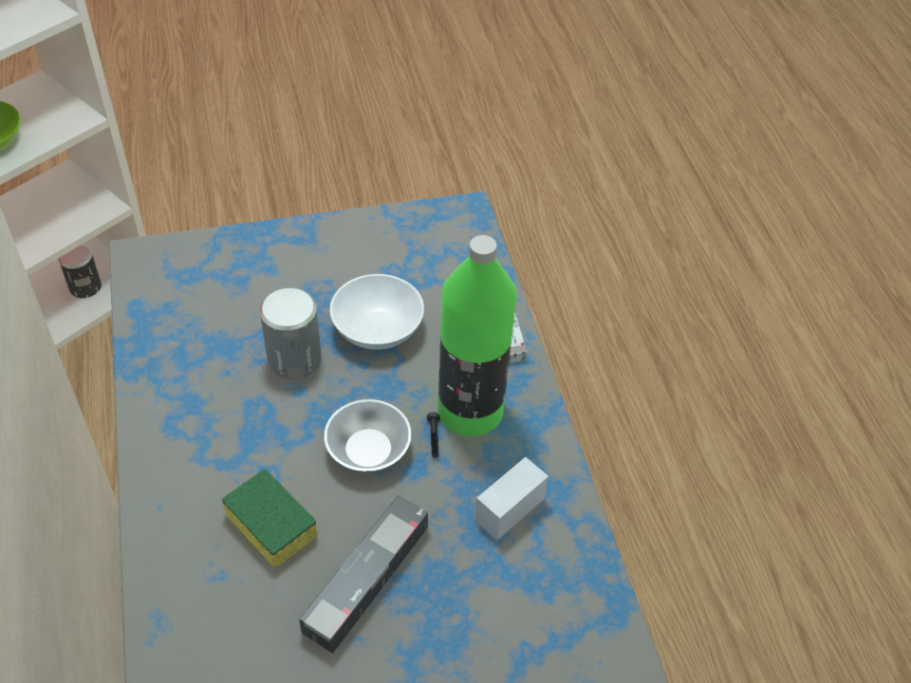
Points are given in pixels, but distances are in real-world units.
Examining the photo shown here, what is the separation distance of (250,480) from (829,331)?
5.524 ft

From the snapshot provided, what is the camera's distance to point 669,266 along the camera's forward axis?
2644 millimetres

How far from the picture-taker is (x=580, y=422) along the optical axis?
2325 mm

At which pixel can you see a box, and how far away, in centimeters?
(363, 574), 122.2 centimeters

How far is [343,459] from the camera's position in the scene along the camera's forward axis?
4.436 feet

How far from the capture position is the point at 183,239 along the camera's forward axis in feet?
5.29

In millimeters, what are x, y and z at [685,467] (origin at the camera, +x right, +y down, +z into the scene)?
(490, 268, 2259)

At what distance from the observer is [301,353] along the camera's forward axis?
1406 mm

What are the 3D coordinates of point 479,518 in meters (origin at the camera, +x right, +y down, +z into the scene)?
(0.030, 0.217, 1.301)

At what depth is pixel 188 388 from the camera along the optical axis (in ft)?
4.70

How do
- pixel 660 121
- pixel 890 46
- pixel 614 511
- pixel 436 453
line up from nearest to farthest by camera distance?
pixel 436 453 < pixel 614 511 < pixel 660 121 < pixel 890 46

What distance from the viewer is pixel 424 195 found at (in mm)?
2778

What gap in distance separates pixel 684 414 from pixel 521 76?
1.26 meters

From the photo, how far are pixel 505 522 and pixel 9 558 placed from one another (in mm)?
602

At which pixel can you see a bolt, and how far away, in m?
(433, 422), 1.393 m

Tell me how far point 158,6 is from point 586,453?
6.667 feet

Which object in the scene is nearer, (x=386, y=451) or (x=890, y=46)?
(x=386, y=451)

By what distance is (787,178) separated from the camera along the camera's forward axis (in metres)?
2.87

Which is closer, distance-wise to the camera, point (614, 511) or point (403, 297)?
point (403, 297)
